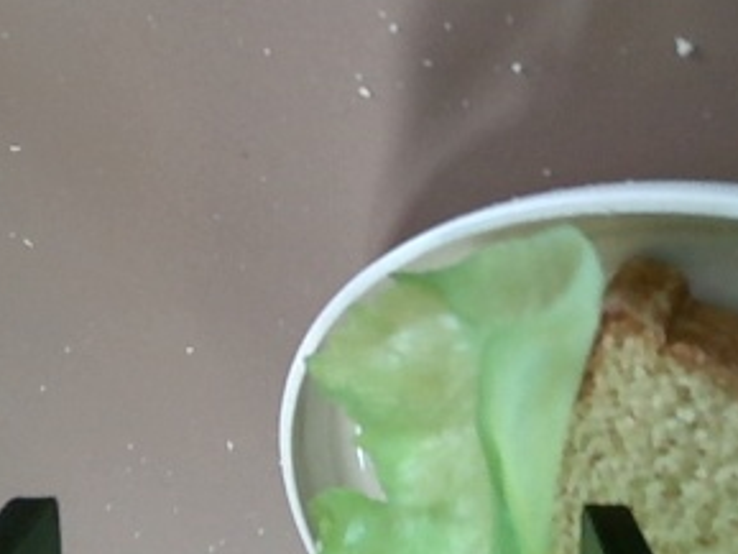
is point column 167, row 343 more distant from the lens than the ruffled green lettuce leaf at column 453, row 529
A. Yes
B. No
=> A
